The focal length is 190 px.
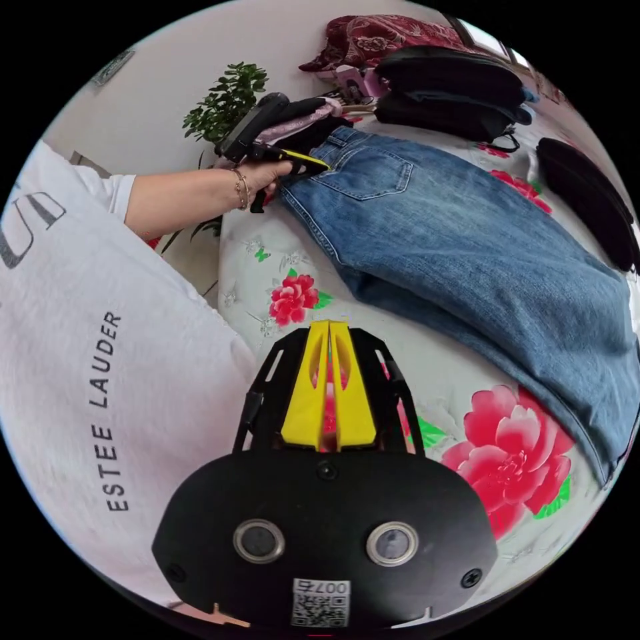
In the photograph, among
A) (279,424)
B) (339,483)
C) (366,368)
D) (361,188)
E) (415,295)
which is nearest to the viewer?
(339,483)

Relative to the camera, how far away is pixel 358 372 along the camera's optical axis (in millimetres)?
83

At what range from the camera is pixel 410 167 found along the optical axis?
0.628 feet

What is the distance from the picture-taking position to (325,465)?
46 mm

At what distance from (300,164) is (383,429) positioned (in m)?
0.324

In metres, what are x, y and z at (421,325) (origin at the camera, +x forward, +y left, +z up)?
(0.140, -0.081, 0.001)

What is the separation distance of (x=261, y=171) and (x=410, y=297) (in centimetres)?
25.8

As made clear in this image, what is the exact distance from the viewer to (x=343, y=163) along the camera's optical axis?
23.7cm

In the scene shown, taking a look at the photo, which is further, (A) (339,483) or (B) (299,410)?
(B) (299,410)

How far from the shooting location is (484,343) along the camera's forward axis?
11.0 cm

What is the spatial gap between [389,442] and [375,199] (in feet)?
0.775

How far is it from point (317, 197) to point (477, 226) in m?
0.195

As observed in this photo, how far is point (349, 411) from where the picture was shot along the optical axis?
0.222ft

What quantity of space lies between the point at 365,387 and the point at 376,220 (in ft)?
0.574

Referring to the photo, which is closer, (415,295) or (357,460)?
(357,460)

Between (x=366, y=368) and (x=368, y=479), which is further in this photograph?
(x=366, y=368)

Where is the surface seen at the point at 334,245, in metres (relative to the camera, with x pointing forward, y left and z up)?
(0.183, -0.013, 0.083)

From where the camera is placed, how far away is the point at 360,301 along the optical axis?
0.170 m

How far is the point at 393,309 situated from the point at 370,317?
0.021 meters

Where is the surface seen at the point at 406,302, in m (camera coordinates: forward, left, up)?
(0.149, -0.072, 0.021)

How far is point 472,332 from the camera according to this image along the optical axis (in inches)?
4.63

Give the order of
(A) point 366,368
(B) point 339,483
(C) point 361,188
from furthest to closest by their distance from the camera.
(C) point 361,188, (A) point 366,368, (B) point 339,483

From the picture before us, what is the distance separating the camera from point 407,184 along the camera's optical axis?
186mm
